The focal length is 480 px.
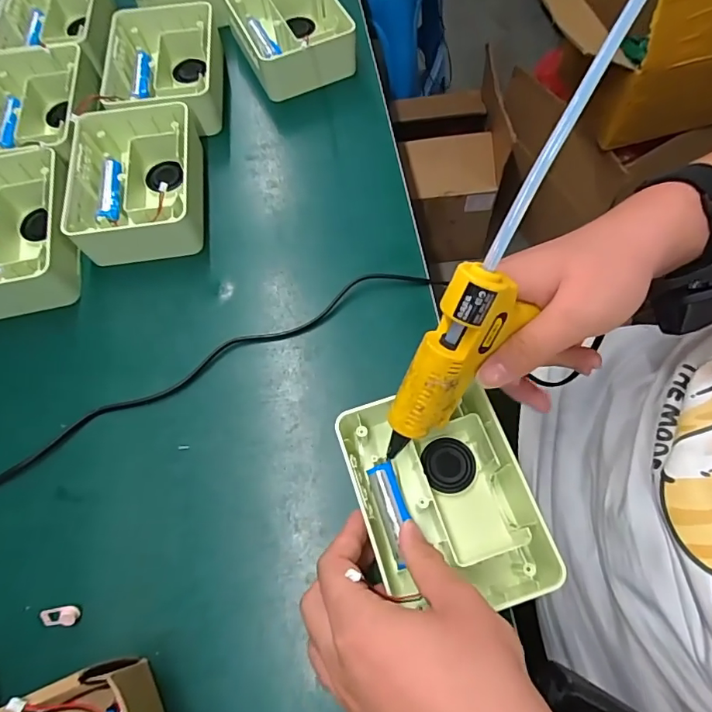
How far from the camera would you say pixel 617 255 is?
0.281m

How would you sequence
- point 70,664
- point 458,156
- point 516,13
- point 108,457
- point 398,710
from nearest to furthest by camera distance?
point 398,710 → point 70,664 → point 108,457 → point 458,156 → point 516,13

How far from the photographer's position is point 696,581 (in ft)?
0.912

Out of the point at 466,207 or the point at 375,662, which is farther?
the point at 466,207

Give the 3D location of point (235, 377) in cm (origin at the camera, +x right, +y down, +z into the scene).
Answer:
(-9.7, 1.7, 38.9)

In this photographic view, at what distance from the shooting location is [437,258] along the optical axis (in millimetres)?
1265

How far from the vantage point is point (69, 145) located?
0.445m

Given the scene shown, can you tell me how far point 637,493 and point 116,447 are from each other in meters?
0.377

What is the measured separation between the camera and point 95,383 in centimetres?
39.4

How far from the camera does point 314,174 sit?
480mm

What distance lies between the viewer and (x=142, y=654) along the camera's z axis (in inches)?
12.34

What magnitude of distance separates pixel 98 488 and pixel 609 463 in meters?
0.383

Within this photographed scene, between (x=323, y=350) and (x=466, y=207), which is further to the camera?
(x=466, y=207)

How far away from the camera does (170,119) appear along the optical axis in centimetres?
46.2

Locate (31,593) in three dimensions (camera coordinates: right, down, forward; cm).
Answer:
(-22.2, 16.3, 32.9)

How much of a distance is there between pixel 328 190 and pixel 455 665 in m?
0.404

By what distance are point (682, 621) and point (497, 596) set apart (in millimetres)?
110

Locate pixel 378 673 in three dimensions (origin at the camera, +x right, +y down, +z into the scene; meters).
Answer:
(0.011, 0.147, 0.223)

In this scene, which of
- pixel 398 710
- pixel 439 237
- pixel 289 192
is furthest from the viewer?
pixel 439 237

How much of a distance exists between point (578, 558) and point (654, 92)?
2.540 feet

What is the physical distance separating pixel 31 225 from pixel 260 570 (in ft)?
1.224

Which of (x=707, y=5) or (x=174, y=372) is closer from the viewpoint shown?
(x=174, y=372)

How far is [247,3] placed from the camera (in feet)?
1.787
